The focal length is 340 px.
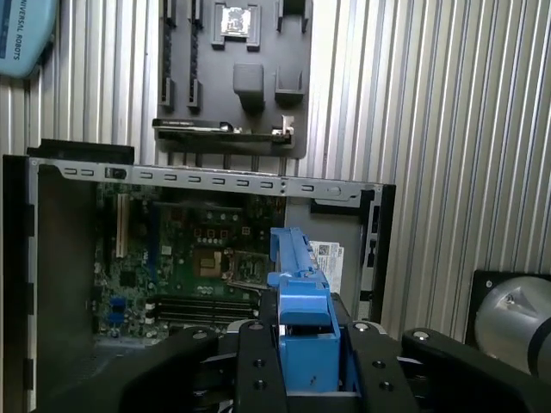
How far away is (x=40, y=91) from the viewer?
1.508ft

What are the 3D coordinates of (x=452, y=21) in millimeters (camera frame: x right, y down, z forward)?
(243, -260, 463)

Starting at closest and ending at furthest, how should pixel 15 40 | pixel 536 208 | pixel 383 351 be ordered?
1. pixel 383 351
2. pixel 15 40
3. pixel 536 208

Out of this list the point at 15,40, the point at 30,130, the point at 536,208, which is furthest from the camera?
the point at 536,208

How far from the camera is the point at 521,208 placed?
49.9 cm

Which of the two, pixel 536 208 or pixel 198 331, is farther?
pixel 536 208

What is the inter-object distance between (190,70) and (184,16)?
69 mm

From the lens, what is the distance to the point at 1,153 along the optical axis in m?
0.47

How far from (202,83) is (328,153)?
19.6 cm

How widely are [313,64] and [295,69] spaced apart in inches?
1.10

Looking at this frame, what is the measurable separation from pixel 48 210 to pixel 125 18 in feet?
0.92

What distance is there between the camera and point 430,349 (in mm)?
104

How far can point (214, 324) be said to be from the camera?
488 millimetres

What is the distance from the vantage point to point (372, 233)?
1.076 feet

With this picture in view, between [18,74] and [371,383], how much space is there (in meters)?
0.54

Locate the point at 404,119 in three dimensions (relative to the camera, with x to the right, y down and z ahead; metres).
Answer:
(0.181, -0.129, 0.477)

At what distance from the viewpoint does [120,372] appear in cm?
9.1

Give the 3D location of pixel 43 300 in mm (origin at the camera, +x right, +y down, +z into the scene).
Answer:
(-236, 92, 342)

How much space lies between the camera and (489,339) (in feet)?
1.62

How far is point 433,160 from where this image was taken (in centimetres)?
48.9

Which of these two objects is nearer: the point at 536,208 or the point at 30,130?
the point at 30,130

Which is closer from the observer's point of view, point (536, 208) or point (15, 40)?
point (15, 40)

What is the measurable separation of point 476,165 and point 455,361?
0.47 metres
